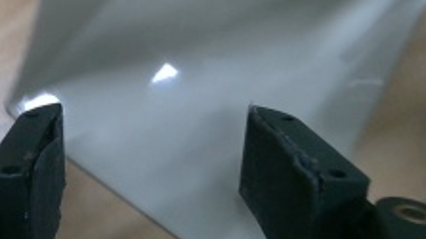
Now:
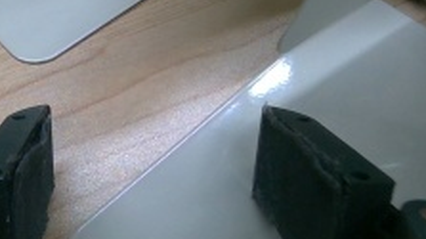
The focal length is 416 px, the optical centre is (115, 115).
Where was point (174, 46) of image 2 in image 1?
hidden
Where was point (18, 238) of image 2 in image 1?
on the gripper
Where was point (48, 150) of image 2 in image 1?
on the gripper
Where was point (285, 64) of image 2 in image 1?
out of view
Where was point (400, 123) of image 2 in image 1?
out of view
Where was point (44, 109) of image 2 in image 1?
on the gripper
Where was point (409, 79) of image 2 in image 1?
out of view
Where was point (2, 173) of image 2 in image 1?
on the gripper
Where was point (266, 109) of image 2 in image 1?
on the gripper
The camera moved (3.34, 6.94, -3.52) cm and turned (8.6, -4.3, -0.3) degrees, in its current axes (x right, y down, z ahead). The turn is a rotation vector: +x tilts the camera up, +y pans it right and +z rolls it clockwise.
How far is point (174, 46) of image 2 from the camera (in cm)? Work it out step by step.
In image 1: hidden, so can't triangulate
Estimated depth ~ 13.4 cm
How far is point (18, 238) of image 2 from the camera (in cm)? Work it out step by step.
In image 1: it moves with the camera, so can't triangulate
Estimated depth ~ 6.9 cm
